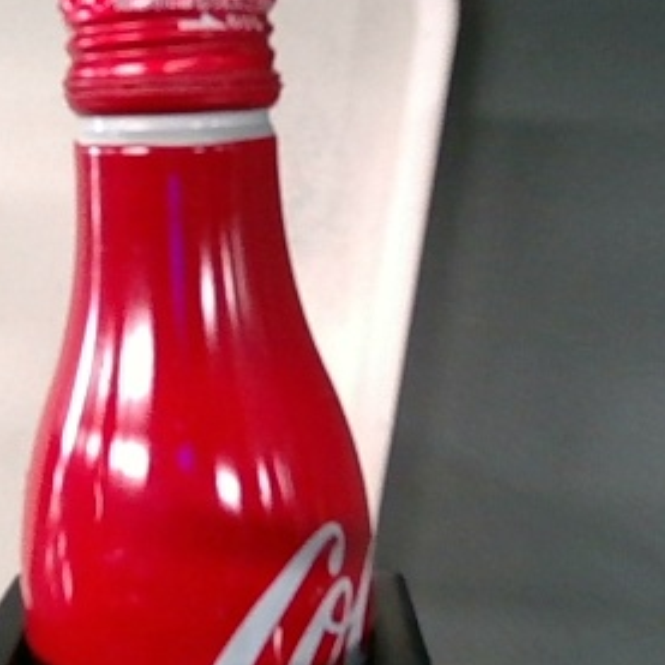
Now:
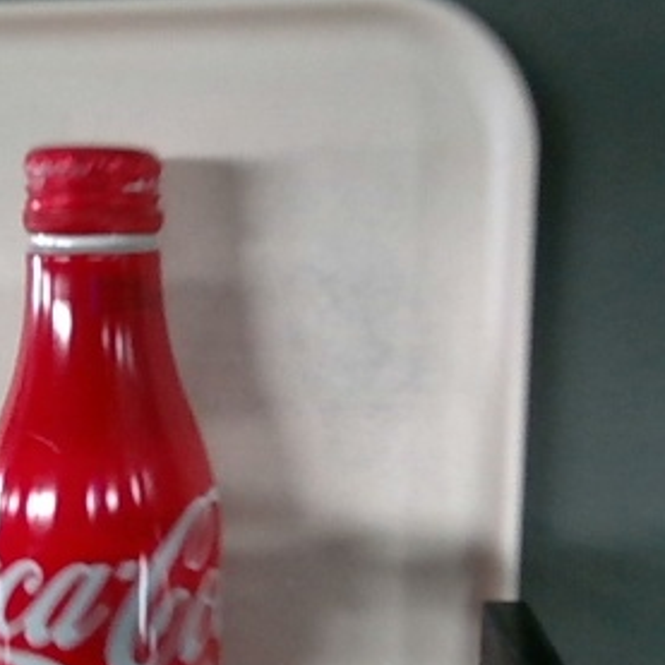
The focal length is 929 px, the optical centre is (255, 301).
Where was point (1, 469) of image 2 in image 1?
moved
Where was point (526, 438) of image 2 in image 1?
[420, 281]
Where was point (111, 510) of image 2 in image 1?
moved
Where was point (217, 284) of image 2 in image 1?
hidden
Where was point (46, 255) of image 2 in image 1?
moved
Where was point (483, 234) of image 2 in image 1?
[404, 98]
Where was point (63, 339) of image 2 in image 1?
moved
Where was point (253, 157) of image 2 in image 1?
hidden
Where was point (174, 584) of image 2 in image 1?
moved
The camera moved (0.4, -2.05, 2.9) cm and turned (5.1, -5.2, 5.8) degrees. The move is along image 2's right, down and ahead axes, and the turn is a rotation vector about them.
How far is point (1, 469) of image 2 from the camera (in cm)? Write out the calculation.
In image 1: it moved, so can't triangulate
Depth by eye ≈ 18.9 cm
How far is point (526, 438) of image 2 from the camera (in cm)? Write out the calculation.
In image 1: (420, 281)
Lens distortion: small
Without the rotation = (420, 281) rotated by (-5.1, 5.2, -5.8) degrees = (510, 343)
Shift in y = 343 - 438 = -95 px
Pixels from centre = 343 - 301 = 42 px
Depth = (focal length * move down - pixels from centre * move ahead) / shift = (929 * (-2.05) - 42 * 2.9) / (-95) = (-1904.45 - 121.8) / (-95) = -2026.25 / (-95) = 21.3 cm
